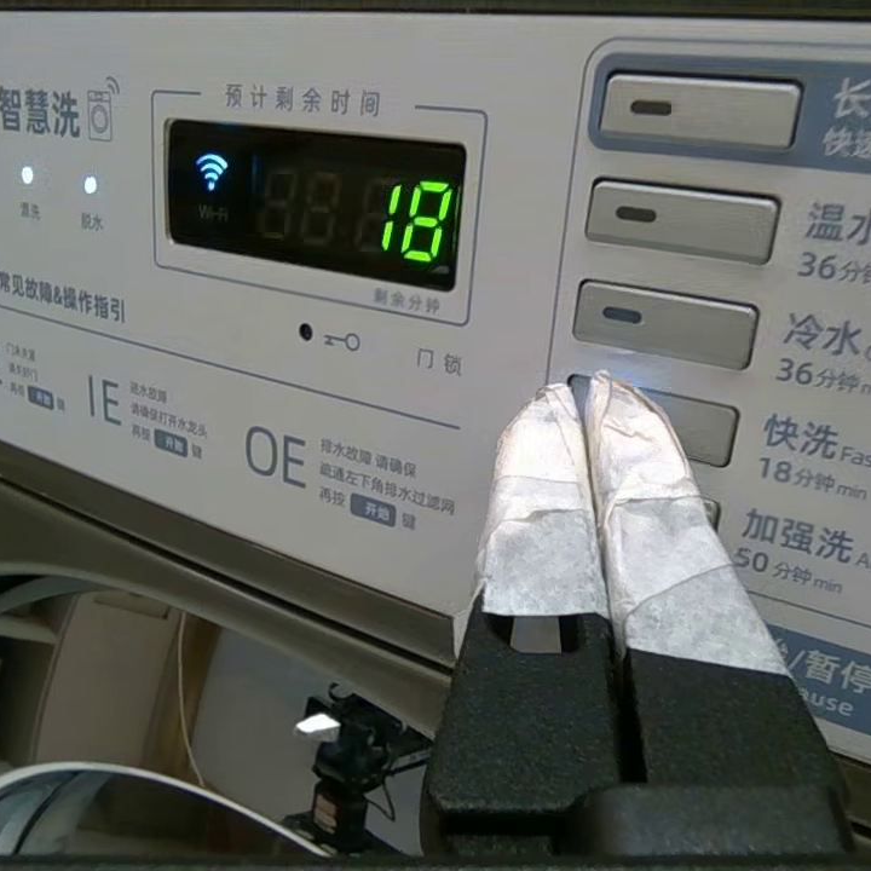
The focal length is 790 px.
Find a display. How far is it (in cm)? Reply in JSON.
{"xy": [317, 203], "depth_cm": 16.6}
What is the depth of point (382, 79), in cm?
15.7
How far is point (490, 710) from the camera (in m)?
0.08
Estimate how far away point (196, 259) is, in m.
0.18
